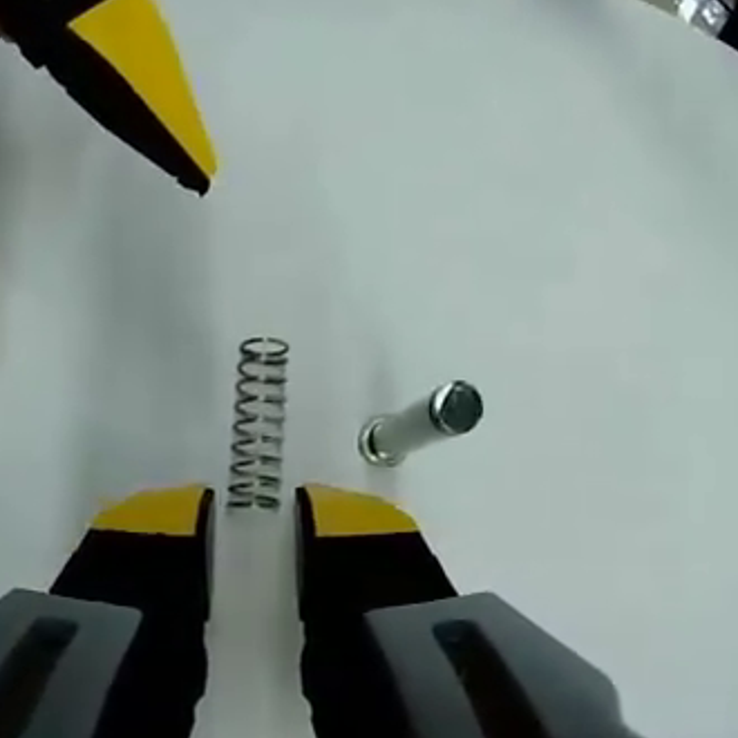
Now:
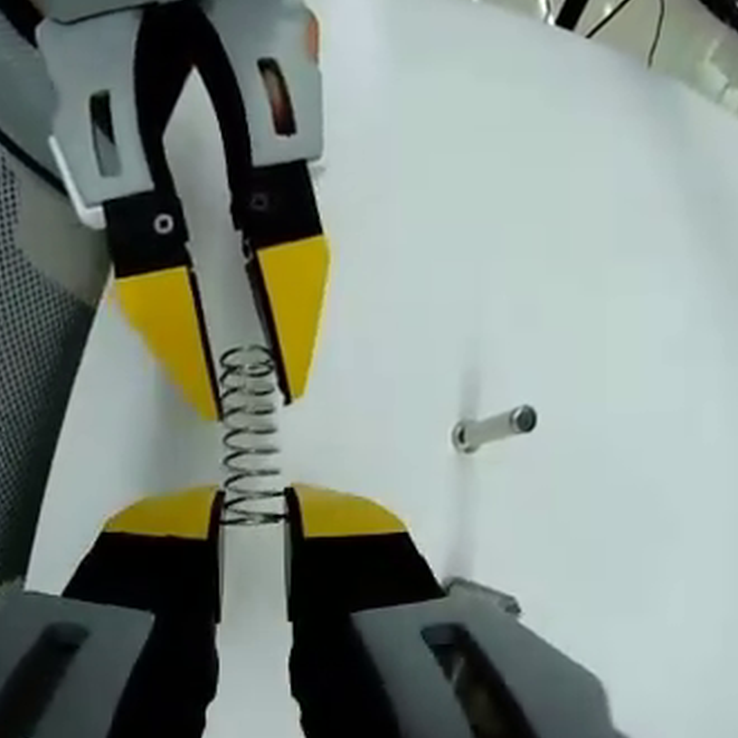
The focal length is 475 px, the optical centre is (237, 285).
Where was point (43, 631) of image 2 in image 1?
on the gripper
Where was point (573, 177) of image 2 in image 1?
[474, 61]
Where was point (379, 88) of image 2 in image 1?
[199, 10]
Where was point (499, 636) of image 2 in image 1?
on the gripper
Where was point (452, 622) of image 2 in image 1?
on the gripper
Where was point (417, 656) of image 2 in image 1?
on the gripper
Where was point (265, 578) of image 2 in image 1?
hidden
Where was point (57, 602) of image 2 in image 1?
on the gripper
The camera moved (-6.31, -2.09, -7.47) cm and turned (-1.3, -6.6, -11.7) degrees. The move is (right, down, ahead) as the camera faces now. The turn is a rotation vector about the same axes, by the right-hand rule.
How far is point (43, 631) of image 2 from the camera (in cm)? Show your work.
Match in image 1: it moves with the camera, so can't triangulate
Estimated depth ≈ 5.0 cm
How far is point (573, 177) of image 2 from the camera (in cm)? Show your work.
Match in image 1: (474, 61)
Lens distortion: too large to triangulate
Estimated depth ≈ 27.7 cm
